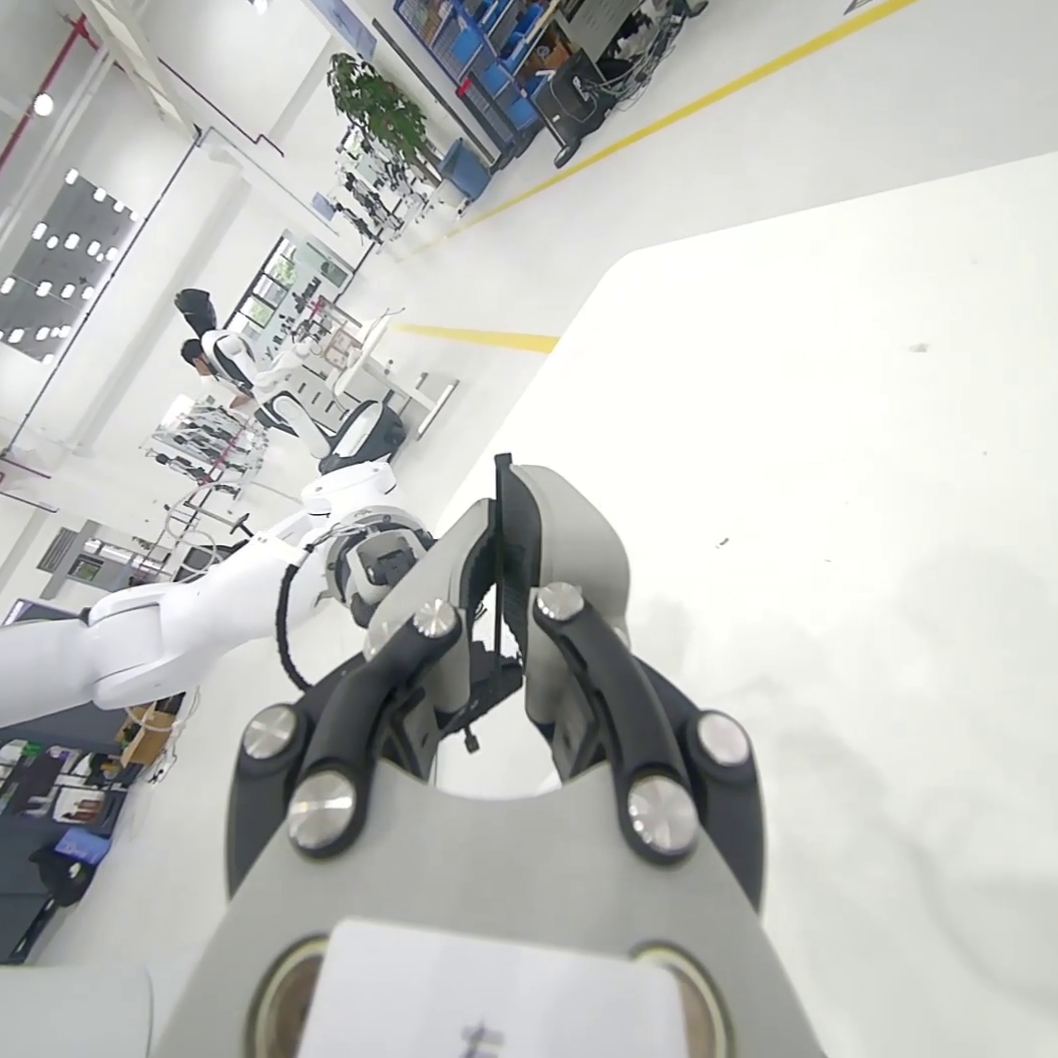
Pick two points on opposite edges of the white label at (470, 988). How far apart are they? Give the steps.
Actual size ≈ 3.6 cm
Endpoints: (317, 988), (676, 988)
Apparent size = 676 − 317 = 359 px
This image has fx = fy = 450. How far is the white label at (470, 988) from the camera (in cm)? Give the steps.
Depth = focal length × actual size / apparent size = 450 × 3.6 / 359 = 4.5 cm
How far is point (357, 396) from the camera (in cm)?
314.7
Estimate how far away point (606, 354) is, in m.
0.67
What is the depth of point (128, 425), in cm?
553.9
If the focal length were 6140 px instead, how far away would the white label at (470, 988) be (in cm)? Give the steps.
Depth = focal length × actual size / apparent size = 6140 × 3.6 / 359 = 61.6 cm
